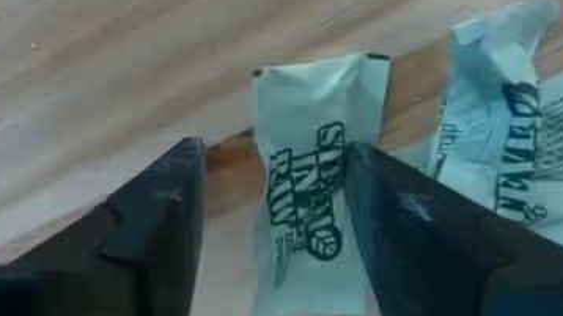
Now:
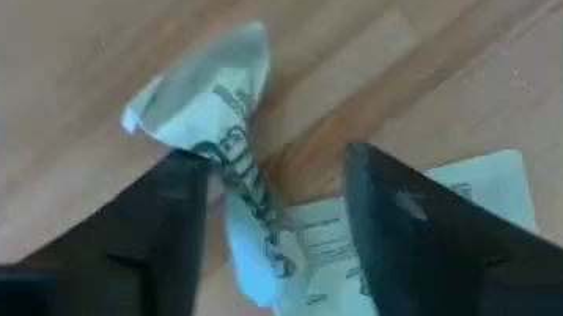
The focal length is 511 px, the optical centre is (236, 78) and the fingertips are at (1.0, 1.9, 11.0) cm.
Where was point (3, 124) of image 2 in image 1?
out of view
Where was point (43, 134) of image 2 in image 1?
[119, 3]
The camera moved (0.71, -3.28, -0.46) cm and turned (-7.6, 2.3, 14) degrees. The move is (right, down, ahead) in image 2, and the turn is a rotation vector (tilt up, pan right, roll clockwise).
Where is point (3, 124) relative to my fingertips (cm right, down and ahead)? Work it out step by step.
Same point in image 1: out of view, so can't triangulate
Estimated depth ≈ 10.3 cm
Right of the camera = (x - centre x) · depth / focal length = (3 - 236) · 10.3 / 511 = -4.7 cm
Down from the camera = (y - centre y) · depth / focal length = (124 - 78) · 10.3 / 511 = 0.9 cm
From the fingertips = (right, down, depth) - fingertips = (-4.7, 0.9, 10.3) - (1.0, 1.9, 11.0) = (-5.7, -1.0, -0.7) cm
Is that point where the fingertips would close? no
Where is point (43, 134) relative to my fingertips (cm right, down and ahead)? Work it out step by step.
Same point in image 1: (119, 3)
Lens distortion: small
Corrected for the turn = (119, 3) rotated by (7.6, -2.3, -14) degrees = (70, -34)
Disparity in y = -34 - 134 = -168 px
Pixels from centre = -34 - 78 = -112 px
Depth = (focal length · move down - pixels from centre · move ahead) / disparity = (511 · (-3.28) - (-112) · (-0.46)) / (-168) = (-1676.08 - 51.52) / (-168) = -1727.6 / (-168) = 10.3 cm
Right of the camera = (x - centre x) · depth / focal length = (43 - 236) · 10.3 / 511 = -3.9 cm
Down from the camera = (y - centre y) · depth / focal length = (134 - 78) · 10.3 / 511 = 1.1 cm
From the fingertips = (right, down, depth) - fingertips = (-3.9, 1.1, 10.3) - (1.0, 1.9, 11.0) = (-4.9, -0.8, -0.7) cm
Is that point where the fingertips would close? maybe
